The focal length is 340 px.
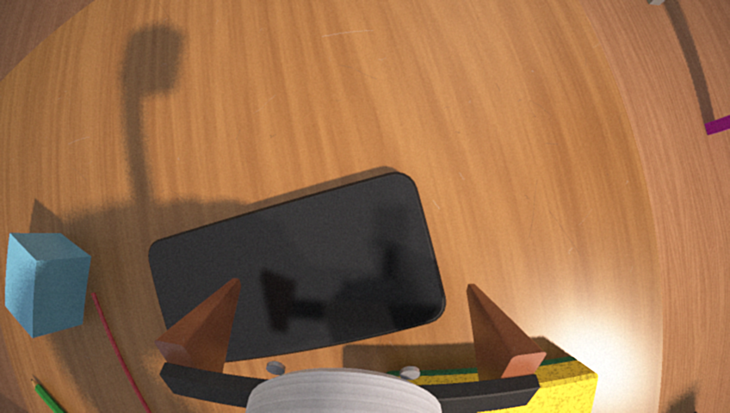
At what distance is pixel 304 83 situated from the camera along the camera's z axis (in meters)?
0.163

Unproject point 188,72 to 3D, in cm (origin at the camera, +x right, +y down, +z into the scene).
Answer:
(-10.3, -7.8, 16.9)

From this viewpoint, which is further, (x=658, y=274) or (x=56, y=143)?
(x=56, y=143)

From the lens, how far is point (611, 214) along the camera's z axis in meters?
0.147

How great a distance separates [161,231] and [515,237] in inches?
7.30

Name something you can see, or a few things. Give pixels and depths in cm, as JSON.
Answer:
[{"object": "phone", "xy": [310, 268], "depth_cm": 14.9}, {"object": "block", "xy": [46, 282], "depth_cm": 13.1}]

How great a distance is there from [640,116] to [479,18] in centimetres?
107.5

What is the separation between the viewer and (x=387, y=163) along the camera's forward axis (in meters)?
0.157

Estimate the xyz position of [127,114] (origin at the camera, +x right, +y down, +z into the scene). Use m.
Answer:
(-0.149, -0.058, 0.171)

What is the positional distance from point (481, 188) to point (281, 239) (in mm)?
96

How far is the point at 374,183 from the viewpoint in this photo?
0.489 feet

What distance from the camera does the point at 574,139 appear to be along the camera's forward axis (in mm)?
151

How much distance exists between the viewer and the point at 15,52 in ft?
3.506

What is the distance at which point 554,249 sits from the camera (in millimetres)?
149

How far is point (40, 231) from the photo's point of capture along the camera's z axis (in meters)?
0.174

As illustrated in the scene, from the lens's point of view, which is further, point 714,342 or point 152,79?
point 714,342

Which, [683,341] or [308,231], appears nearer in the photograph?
[308,231]

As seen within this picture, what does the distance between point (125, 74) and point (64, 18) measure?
5.928ft
